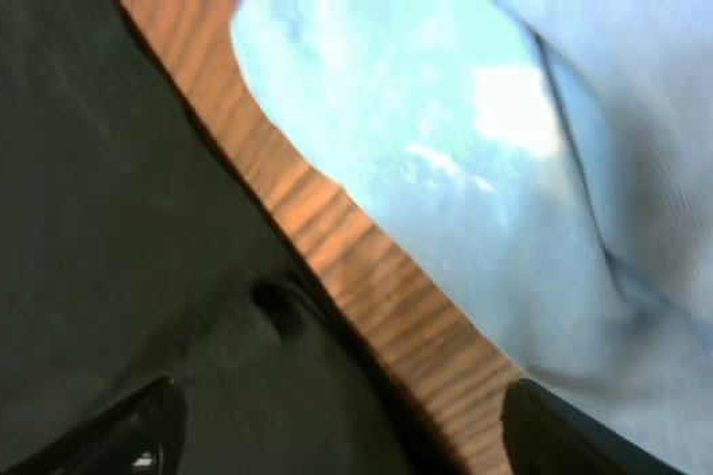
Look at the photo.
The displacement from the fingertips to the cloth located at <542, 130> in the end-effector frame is 4.0 cm right, 5.5 cm up and 1.6 cm forward.
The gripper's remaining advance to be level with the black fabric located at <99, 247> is 11.2 cm.
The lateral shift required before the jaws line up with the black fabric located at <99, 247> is 11.5 cm left.
